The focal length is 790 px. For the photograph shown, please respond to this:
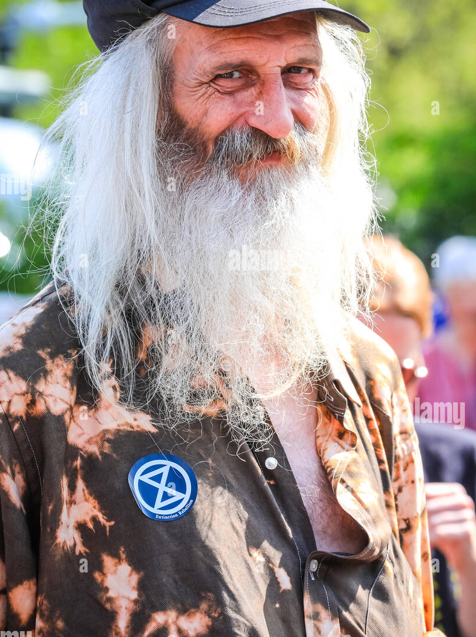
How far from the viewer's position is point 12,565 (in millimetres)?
1570

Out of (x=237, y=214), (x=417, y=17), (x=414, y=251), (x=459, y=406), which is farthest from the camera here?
(x=417, y=17)

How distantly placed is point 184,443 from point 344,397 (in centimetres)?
42

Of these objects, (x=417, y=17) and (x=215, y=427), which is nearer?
(x=215, y=427)

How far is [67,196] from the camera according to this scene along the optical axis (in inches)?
81.4

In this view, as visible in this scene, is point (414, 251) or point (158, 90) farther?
point (414, 251)

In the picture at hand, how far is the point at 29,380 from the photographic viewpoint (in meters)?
1.59

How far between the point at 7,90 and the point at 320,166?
8844mm

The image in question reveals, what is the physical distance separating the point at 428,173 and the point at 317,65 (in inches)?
266

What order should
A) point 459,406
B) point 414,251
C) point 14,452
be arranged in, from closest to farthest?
point 14,452 < point 459,406 < point 414,251

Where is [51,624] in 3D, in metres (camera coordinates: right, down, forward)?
(-0.35, 0.58, 1.55)

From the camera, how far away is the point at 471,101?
10.9 metres

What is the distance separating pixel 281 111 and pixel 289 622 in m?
1.07

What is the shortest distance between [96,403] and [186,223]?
0.47m

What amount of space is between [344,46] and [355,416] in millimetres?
995

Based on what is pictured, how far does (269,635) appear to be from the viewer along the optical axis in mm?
1560

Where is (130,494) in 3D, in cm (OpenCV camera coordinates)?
(-21, 34, 157)

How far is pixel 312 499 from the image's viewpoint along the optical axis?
174 centimetres

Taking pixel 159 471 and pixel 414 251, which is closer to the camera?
pixel 159 471

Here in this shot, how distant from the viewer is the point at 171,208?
184 centimetres

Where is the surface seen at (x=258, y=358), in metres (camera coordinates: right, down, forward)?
(0.05, 0.09, 1.90)

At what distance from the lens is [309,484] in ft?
5.77

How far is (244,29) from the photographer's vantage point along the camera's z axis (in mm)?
1739
